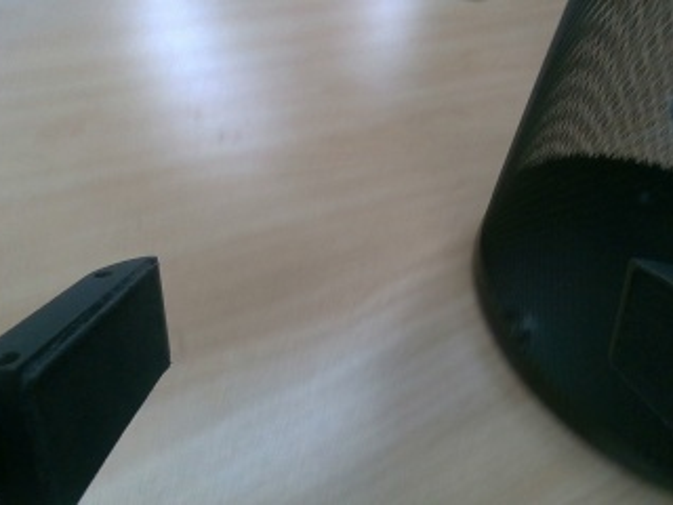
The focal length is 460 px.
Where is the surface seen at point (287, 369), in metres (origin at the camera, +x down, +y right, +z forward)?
(0.048, -0.020, 0.189)

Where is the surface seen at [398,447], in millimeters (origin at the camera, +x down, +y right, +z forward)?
(74, 24, 174)

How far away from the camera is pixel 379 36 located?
1.247 feet

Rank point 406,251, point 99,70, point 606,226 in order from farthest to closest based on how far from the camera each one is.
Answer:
1. point 99,70
2. point 406,251
3. point 606,226

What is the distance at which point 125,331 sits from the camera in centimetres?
7.5

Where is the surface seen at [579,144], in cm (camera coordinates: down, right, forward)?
(-4.0, 8.9, 16.4)

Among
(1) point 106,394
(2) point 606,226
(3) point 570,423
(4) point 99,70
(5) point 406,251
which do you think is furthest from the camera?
(4) point 99,70

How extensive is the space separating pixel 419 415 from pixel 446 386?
18 mm

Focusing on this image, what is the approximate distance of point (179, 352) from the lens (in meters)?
0.189

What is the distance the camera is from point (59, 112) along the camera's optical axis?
28.0 cm

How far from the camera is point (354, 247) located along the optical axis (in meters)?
0.232

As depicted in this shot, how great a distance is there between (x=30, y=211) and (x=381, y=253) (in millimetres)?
176

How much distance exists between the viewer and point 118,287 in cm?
7.5

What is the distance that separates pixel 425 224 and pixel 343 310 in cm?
7.2

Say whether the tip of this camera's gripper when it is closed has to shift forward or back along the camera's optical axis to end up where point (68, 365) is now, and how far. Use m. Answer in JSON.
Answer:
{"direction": "back", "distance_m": 0.051}

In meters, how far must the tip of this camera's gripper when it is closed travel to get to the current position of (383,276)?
0.109

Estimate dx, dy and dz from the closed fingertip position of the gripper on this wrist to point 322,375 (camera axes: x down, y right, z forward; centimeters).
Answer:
(4.3, -1.8, 7.5)

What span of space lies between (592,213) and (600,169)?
1.6 centimetres

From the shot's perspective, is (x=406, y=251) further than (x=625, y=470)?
Yes

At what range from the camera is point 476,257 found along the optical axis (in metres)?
0.235

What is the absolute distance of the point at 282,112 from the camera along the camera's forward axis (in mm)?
299

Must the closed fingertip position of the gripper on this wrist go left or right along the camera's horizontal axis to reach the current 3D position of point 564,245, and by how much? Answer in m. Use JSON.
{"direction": "right", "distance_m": 0.076}

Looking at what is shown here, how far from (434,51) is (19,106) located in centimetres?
29.9

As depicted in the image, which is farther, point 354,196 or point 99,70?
point 99,70

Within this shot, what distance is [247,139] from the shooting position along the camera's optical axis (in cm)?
27.8

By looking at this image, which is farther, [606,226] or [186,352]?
[186,352]

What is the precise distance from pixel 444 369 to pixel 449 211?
95mm
